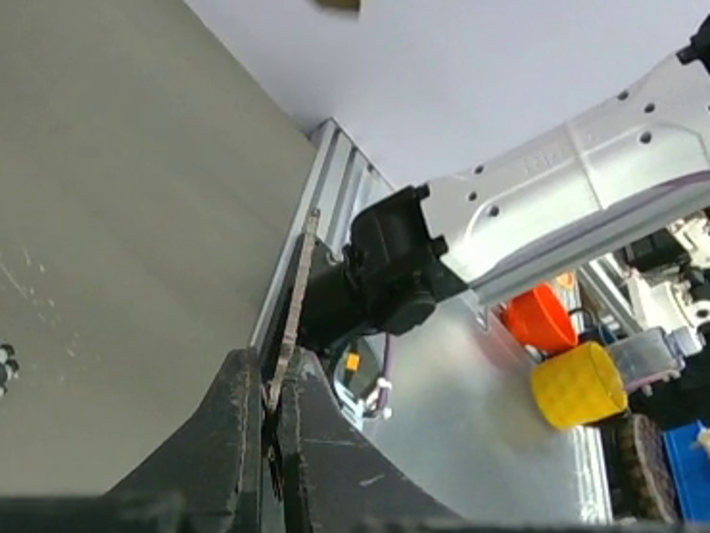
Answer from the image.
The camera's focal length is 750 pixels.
Q: In this picture, how far from the camera is pixel [705, 480], in mm? Leave out the unit.
A: 1686
Q: Order pixel [306, 470] and pixel [536, 92] by distance to the camera: which is closest?
A: pixel [306, 470]
Q: From the camera's point of view, which is nearer: pixel [123, 158] or pixel [545, 110]?
A: pixel [123, 158]
Q: Estimate the distance that separates pixel [306, 470] and pixel [607, 236]. Use mm. Leave out the unit.
A: 826
Q: How much distance separates the camera from pixel [509, 474], in mm? Leave out the unit.
A: 810
